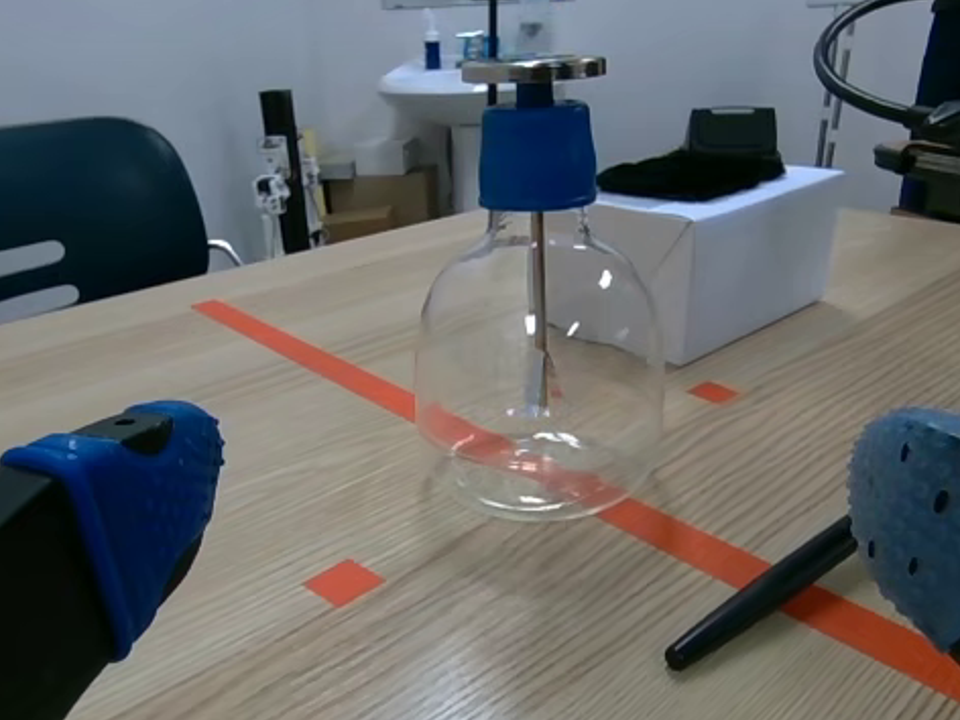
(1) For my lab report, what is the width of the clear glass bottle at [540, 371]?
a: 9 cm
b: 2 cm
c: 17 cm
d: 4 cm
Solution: a
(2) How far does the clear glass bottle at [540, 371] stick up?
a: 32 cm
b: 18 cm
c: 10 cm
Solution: c
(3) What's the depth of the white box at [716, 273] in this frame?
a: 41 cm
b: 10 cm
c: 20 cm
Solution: a
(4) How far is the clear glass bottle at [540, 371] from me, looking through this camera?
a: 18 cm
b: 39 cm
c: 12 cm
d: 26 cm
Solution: d
